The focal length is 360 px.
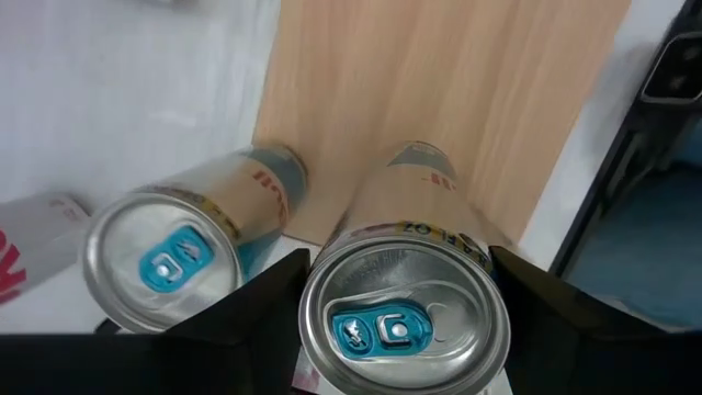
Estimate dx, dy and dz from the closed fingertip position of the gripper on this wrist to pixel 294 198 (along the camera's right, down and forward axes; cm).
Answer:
(-4.3, -2.1, 8.7)

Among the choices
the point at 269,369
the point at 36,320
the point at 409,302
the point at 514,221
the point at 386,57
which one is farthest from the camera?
the point at 36,320

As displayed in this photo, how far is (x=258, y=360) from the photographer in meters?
0.063

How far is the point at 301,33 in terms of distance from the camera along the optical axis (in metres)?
0.216

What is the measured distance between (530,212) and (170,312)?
8.87 inches

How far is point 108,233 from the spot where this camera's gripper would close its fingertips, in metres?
0.089

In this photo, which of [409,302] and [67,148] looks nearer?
[409,302]

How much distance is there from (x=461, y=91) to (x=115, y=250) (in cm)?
20.3

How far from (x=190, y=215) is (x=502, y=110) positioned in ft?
0.655

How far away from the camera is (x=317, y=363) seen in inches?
3.78

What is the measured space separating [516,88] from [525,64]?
0.050 ft

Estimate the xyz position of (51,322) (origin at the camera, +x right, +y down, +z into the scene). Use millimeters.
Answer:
(-290, 116, 336)

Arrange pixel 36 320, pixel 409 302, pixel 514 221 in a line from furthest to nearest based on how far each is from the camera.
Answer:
pixel 36 320 > pixel 514 221 > pixel 409 302

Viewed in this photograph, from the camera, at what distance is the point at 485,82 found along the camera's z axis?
225 millimetres

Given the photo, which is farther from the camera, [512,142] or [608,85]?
[608,85]

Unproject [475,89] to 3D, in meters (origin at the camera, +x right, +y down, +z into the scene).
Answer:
(0.078, -0.071, 0.226)

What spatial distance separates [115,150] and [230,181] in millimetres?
213

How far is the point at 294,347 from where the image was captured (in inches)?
3.41

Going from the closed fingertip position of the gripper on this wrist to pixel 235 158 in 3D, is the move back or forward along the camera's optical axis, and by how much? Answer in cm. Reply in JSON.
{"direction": "forward", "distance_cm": 6.1}

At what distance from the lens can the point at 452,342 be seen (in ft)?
0.299

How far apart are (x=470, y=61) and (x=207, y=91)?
0.631ft

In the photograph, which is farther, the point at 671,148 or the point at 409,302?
the point at 671,148

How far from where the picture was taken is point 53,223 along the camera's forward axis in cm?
26.2

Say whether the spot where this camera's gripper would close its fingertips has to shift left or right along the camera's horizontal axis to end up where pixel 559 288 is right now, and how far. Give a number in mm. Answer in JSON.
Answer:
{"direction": "right", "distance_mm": 35}

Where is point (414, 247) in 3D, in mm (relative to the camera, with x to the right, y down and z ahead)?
(15, 11, 86)

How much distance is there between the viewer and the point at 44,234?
0.827 feet

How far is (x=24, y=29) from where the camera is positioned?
261 mm
